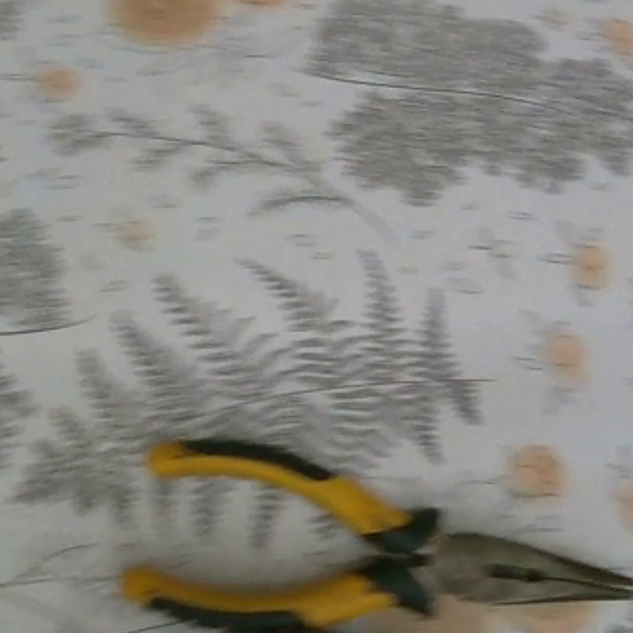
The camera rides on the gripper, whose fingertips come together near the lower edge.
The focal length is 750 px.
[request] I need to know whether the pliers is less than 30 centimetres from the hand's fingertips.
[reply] Yes
